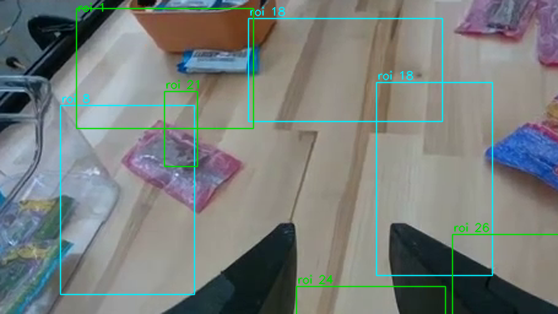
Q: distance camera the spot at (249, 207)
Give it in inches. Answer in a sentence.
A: The distance between the lens and the spot at (249, 207) is 12.1 inches.
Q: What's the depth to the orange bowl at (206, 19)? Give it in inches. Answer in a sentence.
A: The estimated depth of the orange bowl at (206, 19) from the camera is 16.3 inches.
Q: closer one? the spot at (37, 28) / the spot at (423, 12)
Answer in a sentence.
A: From the camera's viewpoint, the closer of the spot at (37, 28) and the spot at (423, 12) is the spot at (423, 12).
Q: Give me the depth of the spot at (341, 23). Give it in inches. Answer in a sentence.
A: The camera sees the spot at (341, 23) at a depth of 17.4 inches.
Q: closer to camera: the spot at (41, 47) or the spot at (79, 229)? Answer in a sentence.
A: Between the spot at (41, 47) and the spot at (79, 229), the one that comes first in depth is the spot at (79, 229).
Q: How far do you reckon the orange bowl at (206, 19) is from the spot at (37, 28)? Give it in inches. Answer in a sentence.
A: The direct distance between the orange bowl at (206, 19) and the spot at (37, 28) works out to 11.4 inches.
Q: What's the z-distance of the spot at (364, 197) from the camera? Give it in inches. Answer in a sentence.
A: The z-distance from the camera to the spot at (364, 197) is 11.3 inches.
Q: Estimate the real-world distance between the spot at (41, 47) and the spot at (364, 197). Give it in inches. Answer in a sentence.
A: The 3D distance between the spot at (41, 47) and the spot at (364, 197) comes to 19.7 inches.
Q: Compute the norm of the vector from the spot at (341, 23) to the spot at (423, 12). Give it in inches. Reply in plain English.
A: Straight-line distance, the spot at (341, 23) to the spot at (423, 12): 3.5 inches.
